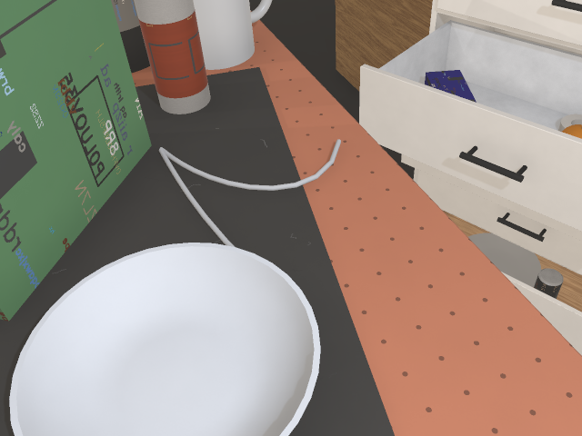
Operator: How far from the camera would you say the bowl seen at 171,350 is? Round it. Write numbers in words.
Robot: twenty-nine centimetres
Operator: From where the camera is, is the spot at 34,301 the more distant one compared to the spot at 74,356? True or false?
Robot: true
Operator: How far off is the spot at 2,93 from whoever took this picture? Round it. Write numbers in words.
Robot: twenty-nine centimetres
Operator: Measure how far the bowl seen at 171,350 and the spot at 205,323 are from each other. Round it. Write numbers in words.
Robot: two centimetres
